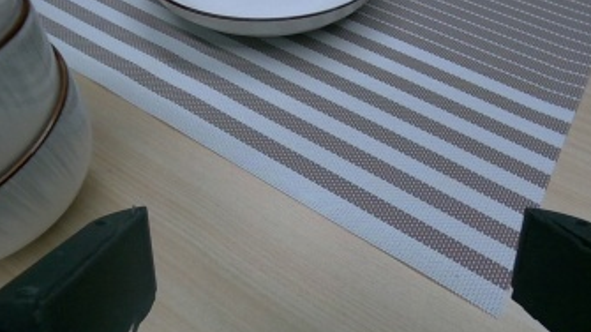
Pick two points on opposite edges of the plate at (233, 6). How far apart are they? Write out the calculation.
True span ≈ 11.7 cm
Opposite edges: (170, 9), (355, 9)
Span in the image = 355 − 170 = 185 px
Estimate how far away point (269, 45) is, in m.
0.264
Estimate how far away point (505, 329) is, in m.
0.170
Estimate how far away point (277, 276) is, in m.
0.179
